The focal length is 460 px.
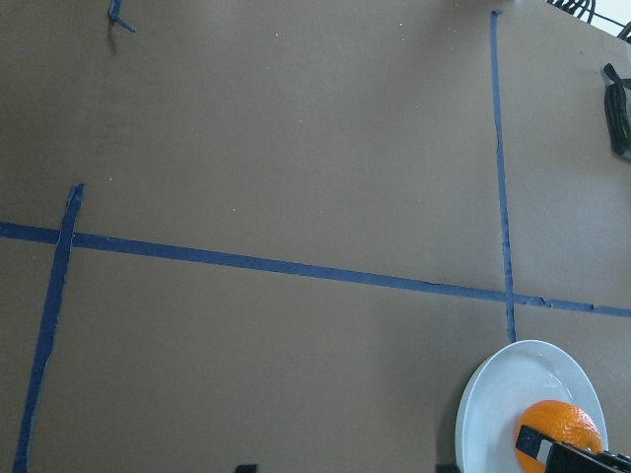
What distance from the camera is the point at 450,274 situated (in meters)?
0.441

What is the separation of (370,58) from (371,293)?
23.3 centimetres

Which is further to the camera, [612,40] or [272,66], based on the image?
[612,40]

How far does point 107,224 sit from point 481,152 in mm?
376

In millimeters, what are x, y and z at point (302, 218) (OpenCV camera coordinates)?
(-12, -18, 386)

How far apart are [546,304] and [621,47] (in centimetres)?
43.8

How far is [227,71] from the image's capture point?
15.18 inches

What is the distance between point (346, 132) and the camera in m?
0.424

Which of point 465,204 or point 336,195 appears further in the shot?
point 465,204

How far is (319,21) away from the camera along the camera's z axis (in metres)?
0.439

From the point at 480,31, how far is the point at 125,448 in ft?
1.801

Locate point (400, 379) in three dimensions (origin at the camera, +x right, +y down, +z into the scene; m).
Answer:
(0.073, 0.121, 0.393)

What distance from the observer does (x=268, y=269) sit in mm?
364

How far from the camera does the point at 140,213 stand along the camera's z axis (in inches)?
13.07

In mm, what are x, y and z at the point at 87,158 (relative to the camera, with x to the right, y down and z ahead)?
(-162, -58, 325)

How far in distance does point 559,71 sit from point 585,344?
0.340 meters

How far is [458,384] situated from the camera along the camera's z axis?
0.418m

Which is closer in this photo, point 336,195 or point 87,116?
point 87,116

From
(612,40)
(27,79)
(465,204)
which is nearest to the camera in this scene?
(27,79)

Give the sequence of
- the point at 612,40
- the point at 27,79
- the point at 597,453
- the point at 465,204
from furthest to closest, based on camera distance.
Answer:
the point at 612,40
the point at 465,204
the point at 597,453
the point at 27,79

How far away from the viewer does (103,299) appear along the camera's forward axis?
1.018 ft

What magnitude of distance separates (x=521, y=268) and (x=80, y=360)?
0.415 meters

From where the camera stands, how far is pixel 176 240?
339 millimetres
